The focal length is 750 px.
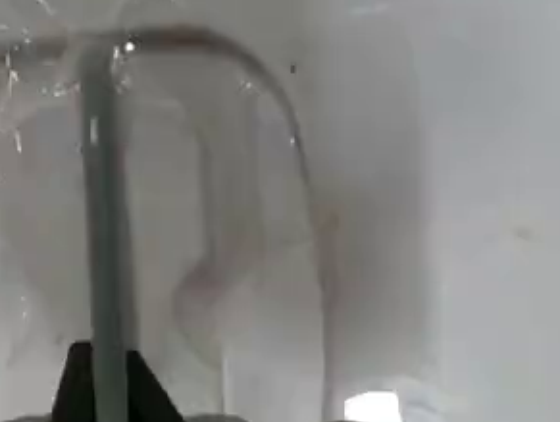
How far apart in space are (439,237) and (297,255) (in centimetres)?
3.1

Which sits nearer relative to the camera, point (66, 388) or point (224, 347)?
point (66, 388)

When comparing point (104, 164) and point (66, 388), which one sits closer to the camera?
point (66, 388)

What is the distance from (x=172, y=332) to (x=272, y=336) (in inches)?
0.90

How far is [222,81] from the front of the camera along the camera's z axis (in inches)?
6.73

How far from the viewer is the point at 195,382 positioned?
17.8 cm

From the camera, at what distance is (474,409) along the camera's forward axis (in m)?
0.175

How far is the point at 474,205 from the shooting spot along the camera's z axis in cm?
17.1

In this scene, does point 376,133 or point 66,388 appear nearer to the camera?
point 66,388

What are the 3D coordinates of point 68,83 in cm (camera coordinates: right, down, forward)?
(-5.0, -3.0, 17.0)

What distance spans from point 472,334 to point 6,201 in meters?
0.110

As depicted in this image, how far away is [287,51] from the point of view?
0.170m

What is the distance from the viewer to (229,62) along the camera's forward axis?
0.171m

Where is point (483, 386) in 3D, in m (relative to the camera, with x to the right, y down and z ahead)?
(0.043, 0.037, 0.175)

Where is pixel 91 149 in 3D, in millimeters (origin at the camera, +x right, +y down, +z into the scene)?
(-43, -14, 167)

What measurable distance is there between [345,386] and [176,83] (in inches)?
3.08

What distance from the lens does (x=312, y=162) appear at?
0.173 metres

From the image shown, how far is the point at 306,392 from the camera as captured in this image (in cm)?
17.7

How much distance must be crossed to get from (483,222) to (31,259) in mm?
103

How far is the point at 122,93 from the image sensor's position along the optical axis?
170 mm

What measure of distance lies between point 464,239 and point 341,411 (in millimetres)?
47
